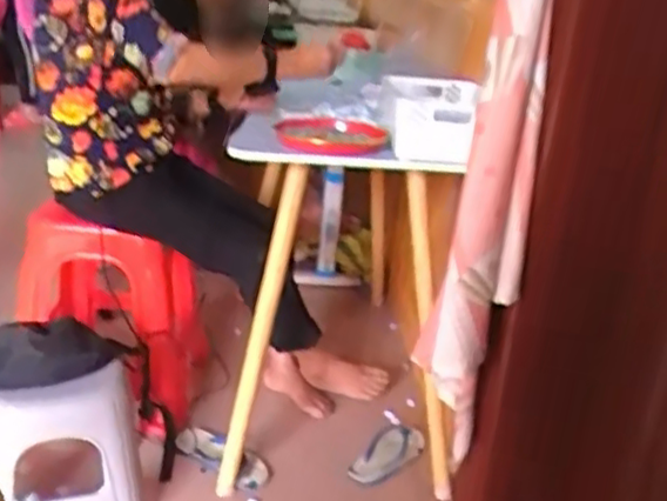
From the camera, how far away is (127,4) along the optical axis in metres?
1.35

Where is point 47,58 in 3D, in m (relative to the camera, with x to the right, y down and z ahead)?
(-0.565, -0.379, 1.476)

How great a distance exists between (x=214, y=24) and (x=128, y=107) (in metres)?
0.91

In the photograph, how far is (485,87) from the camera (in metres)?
1.39

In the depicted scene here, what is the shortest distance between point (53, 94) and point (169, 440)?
776 millimetres

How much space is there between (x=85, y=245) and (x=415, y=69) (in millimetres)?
877

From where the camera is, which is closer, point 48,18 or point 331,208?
point 48,18

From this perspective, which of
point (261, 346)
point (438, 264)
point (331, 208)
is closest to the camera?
point (438, 264)

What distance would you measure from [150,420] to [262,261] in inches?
18.20

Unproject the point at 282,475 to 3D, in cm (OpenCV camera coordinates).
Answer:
(-11.7, 51.7, 172.8)

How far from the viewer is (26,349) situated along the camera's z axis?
130.6 cm

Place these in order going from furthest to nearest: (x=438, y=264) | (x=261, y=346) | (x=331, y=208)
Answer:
1. (x=331, y=208)
2. (x=261, y=346)
3. (x=438, y=264)

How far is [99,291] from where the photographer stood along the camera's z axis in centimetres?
201.2

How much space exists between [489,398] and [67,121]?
98.7cm

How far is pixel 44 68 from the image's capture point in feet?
4.86

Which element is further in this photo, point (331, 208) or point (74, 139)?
point (331, 208)

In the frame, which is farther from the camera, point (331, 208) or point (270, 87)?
point (331, 208)

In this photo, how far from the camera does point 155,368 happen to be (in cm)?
167.4

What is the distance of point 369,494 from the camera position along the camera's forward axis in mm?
1652

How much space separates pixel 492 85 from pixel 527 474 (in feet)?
2.52

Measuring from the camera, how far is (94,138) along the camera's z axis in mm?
1490

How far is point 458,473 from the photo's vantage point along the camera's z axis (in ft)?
5.14

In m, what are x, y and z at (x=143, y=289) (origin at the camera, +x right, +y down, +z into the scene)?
(-0.405, 0.084, 1.599)
